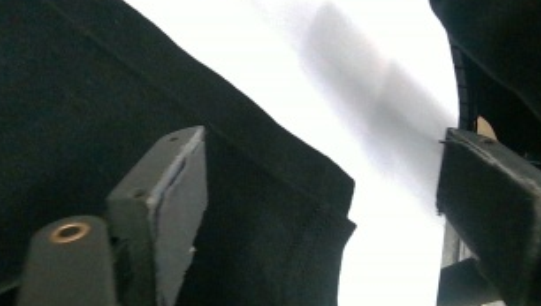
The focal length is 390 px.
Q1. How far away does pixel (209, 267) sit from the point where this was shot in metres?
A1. The depth is 0.135 m.

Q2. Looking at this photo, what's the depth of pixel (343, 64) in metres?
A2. Roughly 0.219 m.

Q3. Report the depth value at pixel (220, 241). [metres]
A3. The camera is 0.140 m from pixel (220, 241).

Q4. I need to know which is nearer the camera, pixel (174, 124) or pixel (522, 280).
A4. Pixel (522, 280), I think.

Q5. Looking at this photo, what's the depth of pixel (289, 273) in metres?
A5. Close to 0.151 m.

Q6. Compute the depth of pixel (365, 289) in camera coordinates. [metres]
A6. Approximately 0.171 m.

